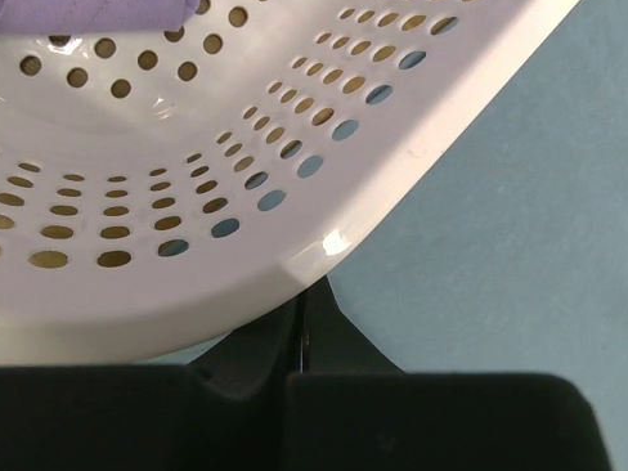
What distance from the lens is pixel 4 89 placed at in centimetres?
14.8

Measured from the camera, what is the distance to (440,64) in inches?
4.27

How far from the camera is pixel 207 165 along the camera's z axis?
0.149 meters

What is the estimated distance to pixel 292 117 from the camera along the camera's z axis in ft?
0.453

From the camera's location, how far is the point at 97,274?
10.4cm

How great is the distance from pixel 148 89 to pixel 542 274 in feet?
0.640

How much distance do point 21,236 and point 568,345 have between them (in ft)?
0.843

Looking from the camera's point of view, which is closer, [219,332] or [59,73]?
[219,332]

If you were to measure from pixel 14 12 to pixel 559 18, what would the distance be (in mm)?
141

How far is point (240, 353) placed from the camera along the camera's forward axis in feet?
0.286

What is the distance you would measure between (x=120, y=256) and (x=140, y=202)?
3.0 cm

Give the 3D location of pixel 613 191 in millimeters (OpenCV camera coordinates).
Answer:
(149, -22, 245)

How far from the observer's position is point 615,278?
263 mm

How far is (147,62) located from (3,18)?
0.130 feet

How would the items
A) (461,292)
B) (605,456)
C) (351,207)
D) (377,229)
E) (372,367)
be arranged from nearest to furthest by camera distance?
1. (605,456)
2. (372,367)
3. (351,207)
4. (377,229)
5. (461,292)

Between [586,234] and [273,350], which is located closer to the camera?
[273,350]

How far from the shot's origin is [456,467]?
30 mm

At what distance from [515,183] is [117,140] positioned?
6.47 inches

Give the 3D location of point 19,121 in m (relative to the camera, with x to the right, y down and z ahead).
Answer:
(-0.087, -0.034, 0.149)

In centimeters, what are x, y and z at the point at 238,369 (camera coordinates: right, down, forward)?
(-1.1, 2.0, 7.7)

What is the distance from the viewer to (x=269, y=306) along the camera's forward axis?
10.0cm

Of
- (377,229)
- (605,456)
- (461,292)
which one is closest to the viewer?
(605,456)
